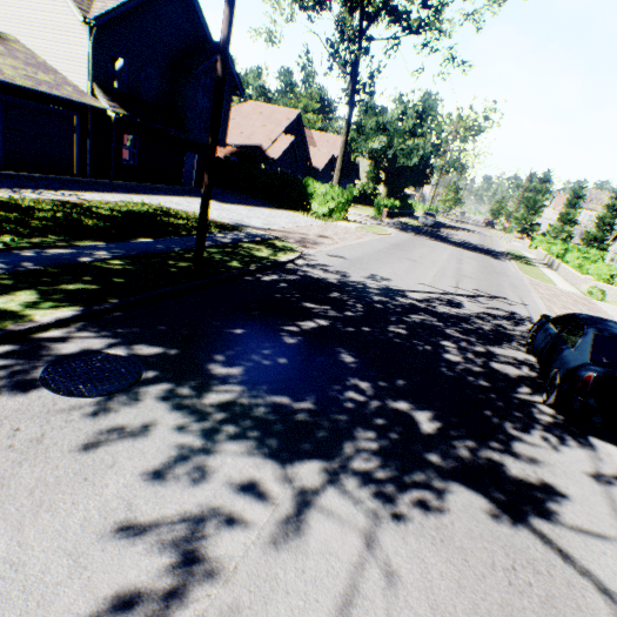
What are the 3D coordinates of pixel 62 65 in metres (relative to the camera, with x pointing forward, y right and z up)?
(18.69, -11.88, 11.80)

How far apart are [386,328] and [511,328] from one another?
4968mm

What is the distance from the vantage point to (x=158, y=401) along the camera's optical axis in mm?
4755

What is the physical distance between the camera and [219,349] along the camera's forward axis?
6.29 m

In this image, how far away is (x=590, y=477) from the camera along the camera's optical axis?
5169 millimetres

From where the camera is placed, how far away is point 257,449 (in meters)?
4.33

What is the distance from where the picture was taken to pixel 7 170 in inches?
657

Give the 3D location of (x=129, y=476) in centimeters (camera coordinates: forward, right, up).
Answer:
(365, -170, -160)

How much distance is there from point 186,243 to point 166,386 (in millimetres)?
7548

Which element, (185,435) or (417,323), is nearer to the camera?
(185,435)

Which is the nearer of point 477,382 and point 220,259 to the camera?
point 477,382

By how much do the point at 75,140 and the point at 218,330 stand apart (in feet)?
57.4

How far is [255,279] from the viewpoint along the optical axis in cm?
1033

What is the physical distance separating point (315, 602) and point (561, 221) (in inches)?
2960

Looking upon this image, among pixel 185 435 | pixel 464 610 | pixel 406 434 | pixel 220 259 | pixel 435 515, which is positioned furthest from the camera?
pixel 220 259

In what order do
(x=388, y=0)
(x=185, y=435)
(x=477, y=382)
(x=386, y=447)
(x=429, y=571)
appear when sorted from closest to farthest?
(x=429, y=571) < (x=185, y=435) < (x=386, y=447) < (x=477, y=382) < (x=388, y=0)

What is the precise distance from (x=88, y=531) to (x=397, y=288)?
11111mm

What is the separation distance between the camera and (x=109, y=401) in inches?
180

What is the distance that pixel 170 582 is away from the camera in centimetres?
286

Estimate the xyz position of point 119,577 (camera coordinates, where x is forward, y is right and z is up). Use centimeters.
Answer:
(283, -139, -198)

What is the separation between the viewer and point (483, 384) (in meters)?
7.20

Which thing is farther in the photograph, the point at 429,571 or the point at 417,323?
the point at 417,323

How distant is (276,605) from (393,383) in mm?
4104
